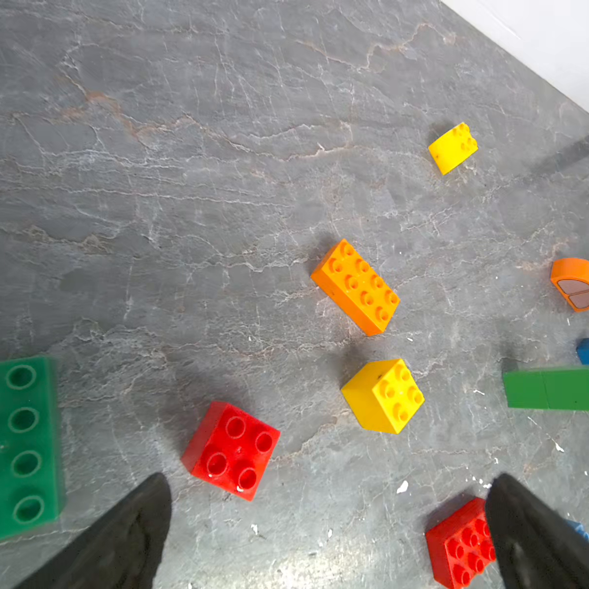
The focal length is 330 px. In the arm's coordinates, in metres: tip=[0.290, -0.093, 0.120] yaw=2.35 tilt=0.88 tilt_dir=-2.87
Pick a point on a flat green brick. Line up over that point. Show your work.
Flat green brick: at (1, 454)
Where the gripper would land: (253, 451)
Gap right in the picture ~ -0.094 m
Gap up in the picture ~ 0.003 m
Picture right, in the arm's axes = (cos(yaw), sin(yaw)) = (cos(2.35), sin(2.35)) = (-0.703, 0.711)
Picture up, in the arm's axes = (-sin(yaw), cos(yaw)) = (-0.711, -0.703)
Move = gap right * picture right + gap up * picture up = -0.094 * (-0.703, 0.711) + 0.003 * (-0.711, -0.703) = (0.064, -0.069) m
Goal = tip + move = (0.290, -0.093) + (0.064, -0.069) = (0.354, -0.162) m
Distance to move = sqrt(0.064**2 + (-0.069)**2) = 0.094 m
Already lined up (within 0.02 m)? 0.094 >= 0.02, so no
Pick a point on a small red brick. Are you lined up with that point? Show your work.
Small red brick: at (230, 448)
Where the gripper would land: (253, 451)
Gap right in the picture ~ -0.010 m
Gap up in the picture ~ 0.001 m
Picture right, in the arm's axes = (cos(yaw), sin(yaw)) = (cos(2.35), sin(2.35)) = (-0.703, 0.711)
Picture up, in the arm's axes = (-sin(yaw), cos(yaw)) = (-0.711, -0.703)
Move = gap right * picture right + gap up * picture up = -0.010 * (-0.703, 0.711) + 0.001 * (-0.711, -0.703) = (0.006, -0.008) m
Goal = tip + move = (0.290, -0.093) + (0.006, -0.008) = (0.296, -0.101) m
Distance to move = sqrt(0.006**2 + (-0.008)**2) = 0.010 m
Lined up (within 0.02 m)? 0.010 < 0.02, so yes
